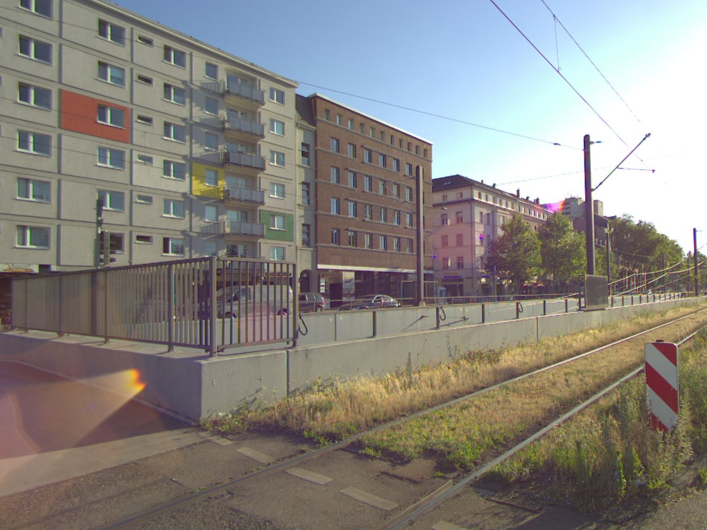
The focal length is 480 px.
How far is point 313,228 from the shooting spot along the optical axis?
156 ft

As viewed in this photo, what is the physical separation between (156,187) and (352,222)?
823 inches

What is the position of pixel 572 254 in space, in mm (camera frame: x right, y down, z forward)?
(36223, -1627, 76108)

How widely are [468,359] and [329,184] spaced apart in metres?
41.4

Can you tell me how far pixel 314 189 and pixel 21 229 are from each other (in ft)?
80.2

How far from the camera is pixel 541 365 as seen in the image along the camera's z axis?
8490mm

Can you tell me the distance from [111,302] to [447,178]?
75.6 metres

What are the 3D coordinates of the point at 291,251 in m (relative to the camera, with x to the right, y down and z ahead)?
(-5.67, -1.22, 45.07)

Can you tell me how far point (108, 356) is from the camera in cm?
695

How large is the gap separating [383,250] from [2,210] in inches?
1395

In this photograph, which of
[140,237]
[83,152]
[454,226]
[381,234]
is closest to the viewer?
[83,152]

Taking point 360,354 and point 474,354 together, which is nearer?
point 360,354

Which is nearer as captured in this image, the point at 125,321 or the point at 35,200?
the point at 125,321

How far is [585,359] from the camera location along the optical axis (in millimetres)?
9426

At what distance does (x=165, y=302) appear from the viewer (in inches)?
249

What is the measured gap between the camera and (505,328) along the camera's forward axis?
1160 cm

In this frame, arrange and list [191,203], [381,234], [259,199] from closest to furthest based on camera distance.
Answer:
[191,203]
[259,199]
[381,234]

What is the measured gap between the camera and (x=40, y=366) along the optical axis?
8832 mm

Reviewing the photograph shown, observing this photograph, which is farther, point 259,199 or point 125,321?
point 259,199

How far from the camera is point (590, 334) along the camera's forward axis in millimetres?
13867

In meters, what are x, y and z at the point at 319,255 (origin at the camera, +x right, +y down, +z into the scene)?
(-3.31, -0.88, 47.70)

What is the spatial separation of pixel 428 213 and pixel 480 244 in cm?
1527

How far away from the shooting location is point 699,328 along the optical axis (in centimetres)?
1135
